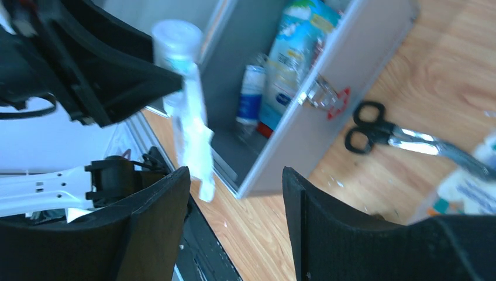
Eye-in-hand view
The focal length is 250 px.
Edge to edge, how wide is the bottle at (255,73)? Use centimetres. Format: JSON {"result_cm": 3}
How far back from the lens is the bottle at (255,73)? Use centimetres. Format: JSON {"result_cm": 35}
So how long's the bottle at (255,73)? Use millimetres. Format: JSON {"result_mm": 132}
